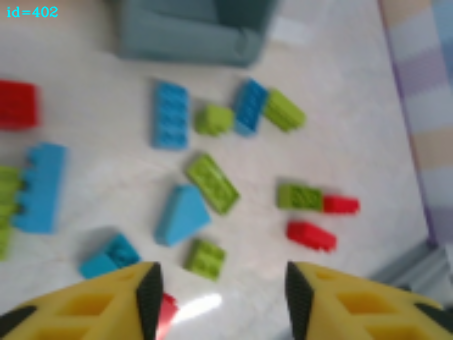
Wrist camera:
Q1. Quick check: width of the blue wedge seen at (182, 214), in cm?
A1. 4.7 cm.

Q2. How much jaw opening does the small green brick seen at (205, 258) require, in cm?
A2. 3.5 cm.

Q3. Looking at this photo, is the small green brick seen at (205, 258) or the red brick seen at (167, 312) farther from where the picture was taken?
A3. The small green brick.

